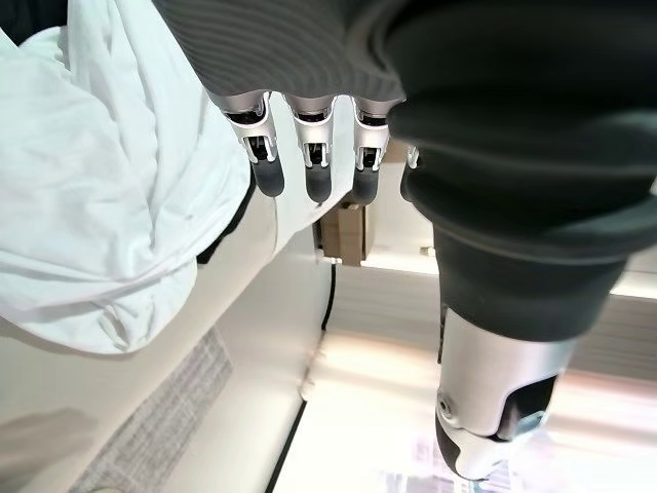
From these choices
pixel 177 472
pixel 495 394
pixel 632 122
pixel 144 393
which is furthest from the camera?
pixel 177 472

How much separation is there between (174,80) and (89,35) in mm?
80

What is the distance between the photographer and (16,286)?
25.7cm

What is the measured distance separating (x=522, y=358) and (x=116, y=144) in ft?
1.14

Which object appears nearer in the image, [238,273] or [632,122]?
[632,122]

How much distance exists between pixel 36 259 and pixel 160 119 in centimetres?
16.6

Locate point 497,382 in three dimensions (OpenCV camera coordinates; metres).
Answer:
(0.033, 0.024, 0.067)

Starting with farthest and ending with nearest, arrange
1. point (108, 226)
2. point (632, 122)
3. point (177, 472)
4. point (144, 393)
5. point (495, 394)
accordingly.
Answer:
point (177, 472) → point (144, 393) → point (108, 226) → point (495, 394) → point (632, 122)

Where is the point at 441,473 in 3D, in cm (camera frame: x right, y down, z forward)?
(65.3, 129.5, 204.6)

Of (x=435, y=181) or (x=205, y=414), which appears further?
(x=205, y=414)

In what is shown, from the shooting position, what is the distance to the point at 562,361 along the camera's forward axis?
0.210 feet

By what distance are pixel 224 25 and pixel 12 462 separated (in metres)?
0.46

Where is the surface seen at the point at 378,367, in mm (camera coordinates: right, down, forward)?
(308, 758, 2461)

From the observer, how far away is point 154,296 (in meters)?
0.36

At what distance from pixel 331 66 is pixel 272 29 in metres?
0.01

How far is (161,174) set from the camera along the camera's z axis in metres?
0.33

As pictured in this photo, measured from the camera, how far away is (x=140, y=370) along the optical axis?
1.353 feet

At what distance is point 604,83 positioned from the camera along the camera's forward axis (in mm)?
42

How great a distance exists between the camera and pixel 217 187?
38.9 cm

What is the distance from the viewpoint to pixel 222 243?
497mm

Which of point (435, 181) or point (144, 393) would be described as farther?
point (144, 393)

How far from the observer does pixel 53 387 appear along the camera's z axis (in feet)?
1.05

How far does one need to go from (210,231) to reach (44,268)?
6.54 inches
